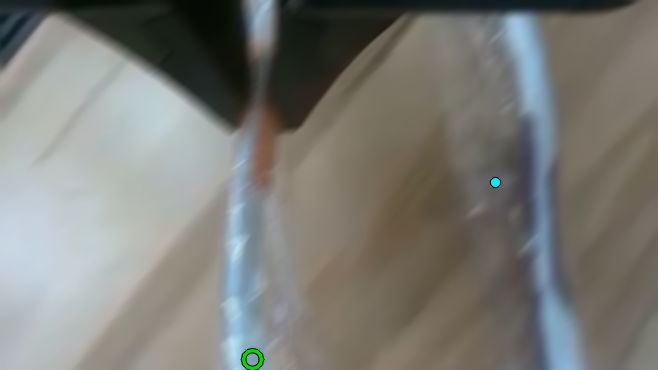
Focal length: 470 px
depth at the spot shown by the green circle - 11 cm
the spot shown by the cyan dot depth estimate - 11 cm
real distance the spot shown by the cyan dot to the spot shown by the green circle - 7 cm
